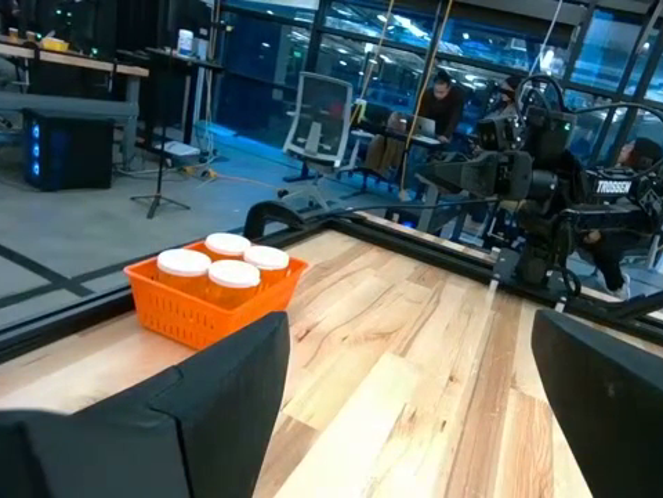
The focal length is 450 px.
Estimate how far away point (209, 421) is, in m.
0.067
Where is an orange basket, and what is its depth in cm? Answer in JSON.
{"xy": [183, 317], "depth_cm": 38.5}
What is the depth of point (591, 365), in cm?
8.1
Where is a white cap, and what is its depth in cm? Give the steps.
Pixel: (180, 262)
Endpoints: (158, 262), (210, 262)
Apparent span = 210 − 158 = 52 px
True span ≈ 4.3 cm
Depth = focal length × true span / apparent span = 450 × 4.3 / 52 = 37.2 cm
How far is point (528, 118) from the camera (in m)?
0.607
